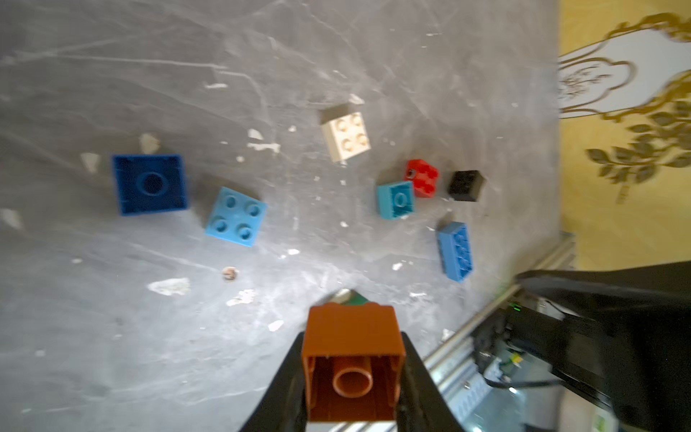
Which way should I slide the crop box to centre the black brick at [465, 184], left or right?
=> Right.
After rotating the picture half a turn, is the orange brick at [353, 359] on the left or right of the black brick at [465, 184]?
=> Right.
A caption banner slides in from one edge of the photo. From which edge, bottom or top, must it come to cover the orange brick at [353, 359] before the black brick at [465, 184]?
=> Bottom.
